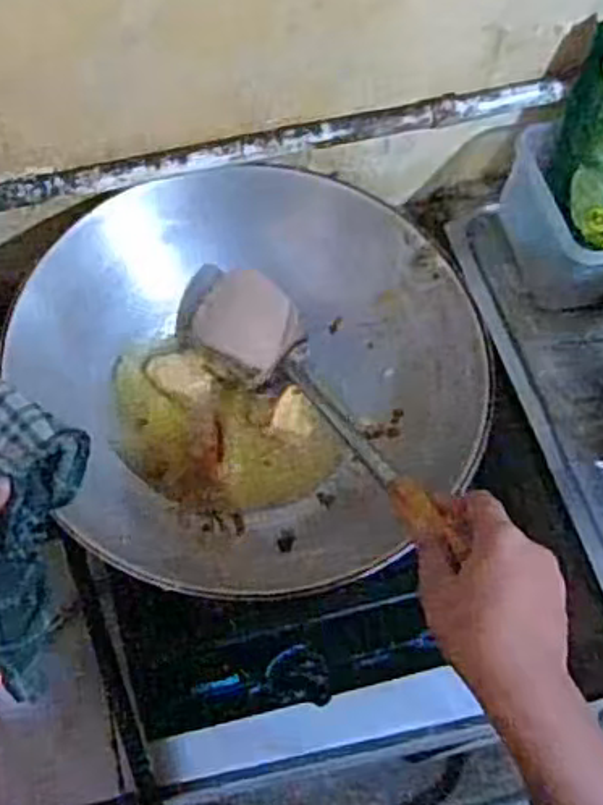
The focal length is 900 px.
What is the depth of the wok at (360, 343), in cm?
75.5
